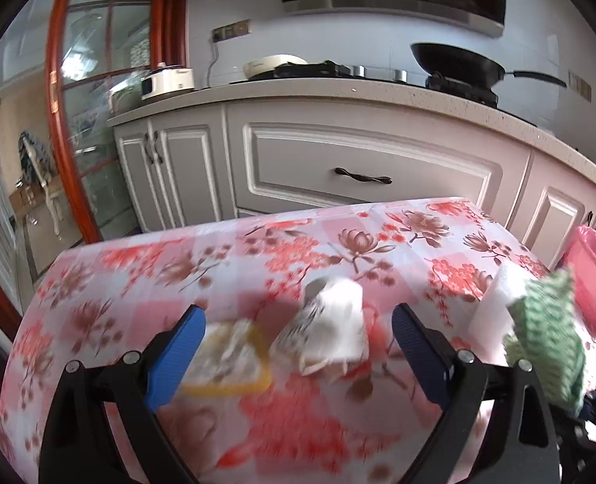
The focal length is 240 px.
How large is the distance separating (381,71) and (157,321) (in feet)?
3.528

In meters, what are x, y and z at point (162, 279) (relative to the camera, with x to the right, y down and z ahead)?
(-0.152, 0.042, 0.239)

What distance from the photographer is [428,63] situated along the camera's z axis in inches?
17.72

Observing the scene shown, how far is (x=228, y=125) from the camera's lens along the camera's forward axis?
0.576 meters

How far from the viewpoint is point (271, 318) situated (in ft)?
0.667

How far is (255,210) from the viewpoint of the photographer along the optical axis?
0.699 m

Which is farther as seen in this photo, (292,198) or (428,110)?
(292,198)

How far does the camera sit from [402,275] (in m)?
0.243

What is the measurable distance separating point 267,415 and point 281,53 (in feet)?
4.081

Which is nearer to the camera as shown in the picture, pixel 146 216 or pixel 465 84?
pixel 465 84

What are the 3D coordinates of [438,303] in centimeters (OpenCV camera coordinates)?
(14.1, 6.1, 20.8)

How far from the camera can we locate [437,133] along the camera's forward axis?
0.380 metres

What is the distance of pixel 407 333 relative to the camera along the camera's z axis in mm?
96

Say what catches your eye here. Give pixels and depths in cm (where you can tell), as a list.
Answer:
- black pan (456, 65): 39.7 cm
- crumpled white paper cup (331, 328)

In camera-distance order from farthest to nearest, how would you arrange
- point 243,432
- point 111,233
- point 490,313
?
point 111,233
point 490,313
point 243,432

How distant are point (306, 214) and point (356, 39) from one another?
91.5 centimetres

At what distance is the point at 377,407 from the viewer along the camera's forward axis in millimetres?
134

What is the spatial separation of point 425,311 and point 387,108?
0.384 metres
